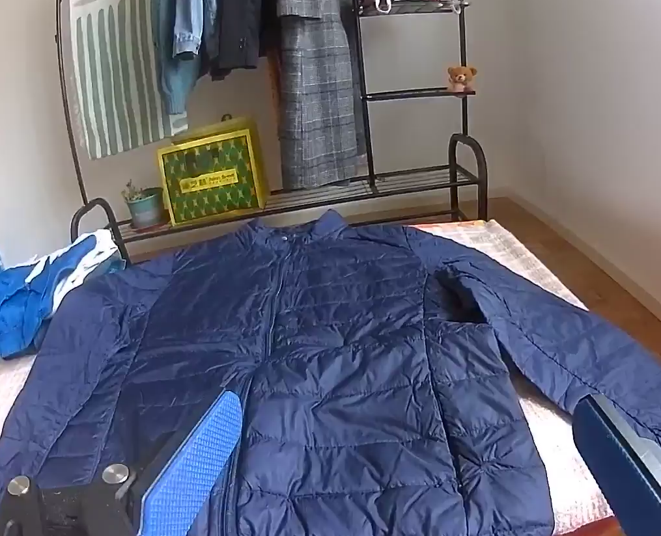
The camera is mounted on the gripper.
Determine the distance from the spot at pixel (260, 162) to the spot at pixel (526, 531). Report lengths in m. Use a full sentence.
The straight-line distance between the spot at pixel (260, 162) and the spot at pixel (526, 531) is 1.225 m.
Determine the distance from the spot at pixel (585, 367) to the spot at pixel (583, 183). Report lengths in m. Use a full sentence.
The straight-line distance between the spot at pixel (585, 367) and the spot at pixel (583, 183) is 0.961 m.
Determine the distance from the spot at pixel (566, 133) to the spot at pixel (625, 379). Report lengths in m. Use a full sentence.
The straight-line distance between the spot at pixel (566, 133) and the spot at pixel (625, 379) is 1.086 m.
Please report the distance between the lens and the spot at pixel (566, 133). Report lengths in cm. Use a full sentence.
The camera is separated from the spot at pixel (566, 133) by 110.7 cm.
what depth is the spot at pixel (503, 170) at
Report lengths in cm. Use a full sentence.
The distance between the lens and the spot at pixel (503, 170) is 161.3 cm.
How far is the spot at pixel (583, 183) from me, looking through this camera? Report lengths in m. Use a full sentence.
The camera is separated from the spot at pixel (583, 183) by 1.056 m.
